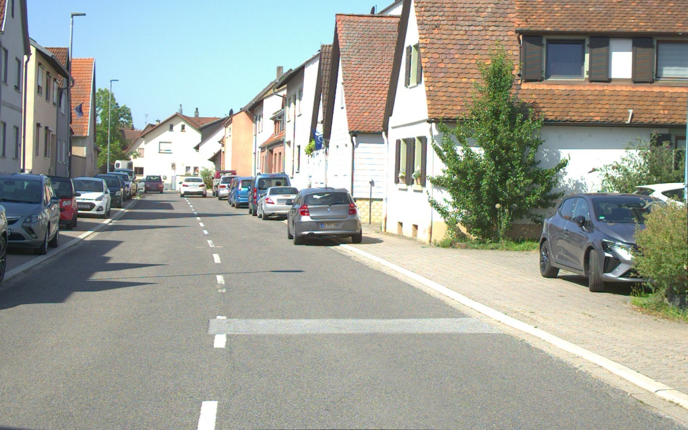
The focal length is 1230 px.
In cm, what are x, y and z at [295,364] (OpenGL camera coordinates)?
(-40, -134, -1077)

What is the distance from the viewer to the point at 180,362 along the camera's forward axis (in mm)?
10868

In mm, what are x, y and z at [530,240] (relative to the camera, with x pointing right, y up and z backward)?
(4631, -730, -30091)

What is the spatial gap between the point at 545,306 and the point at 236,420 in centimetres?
834

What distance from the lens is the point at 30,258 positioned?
77.4 feet

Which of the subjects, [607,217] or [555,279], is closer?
[607,217]

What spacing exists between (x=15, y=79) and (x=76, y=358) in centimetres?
3732

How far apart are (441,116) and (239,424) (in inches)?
905

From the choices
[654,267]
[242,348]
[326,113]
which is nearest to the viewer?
[242,348]

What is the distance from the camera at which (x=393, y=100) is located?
4488 cm

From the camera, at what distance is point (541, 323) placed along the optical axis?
45.6 feet

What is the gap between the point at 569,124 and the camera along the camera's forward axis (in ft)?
99.4

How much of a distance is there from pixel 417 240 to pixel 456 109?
356 centimetres

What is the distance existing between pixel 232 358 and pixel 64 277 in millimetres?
9652

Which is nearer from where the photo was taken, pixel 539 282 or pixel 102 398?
pixel 102 398

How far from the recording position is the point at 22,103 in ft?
158

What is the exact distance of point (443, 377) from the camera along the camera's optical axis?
10233 millimetres

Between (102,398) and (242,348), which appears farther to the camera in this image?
(242,348)

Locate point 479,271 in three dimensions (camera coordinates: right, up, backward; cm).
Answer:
(243, -107, -2171)

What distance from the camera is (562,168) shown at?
3035cm

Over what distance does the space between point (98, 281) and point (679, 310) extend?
30.5ft

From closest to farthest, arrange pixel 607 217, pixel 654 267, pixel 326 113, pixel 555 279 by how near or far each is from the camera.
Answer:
pixel 654 267 → pixel 607 217 → pixel 555 279 → pixel 326 113

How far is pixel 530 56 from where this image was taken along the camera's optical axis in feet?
103
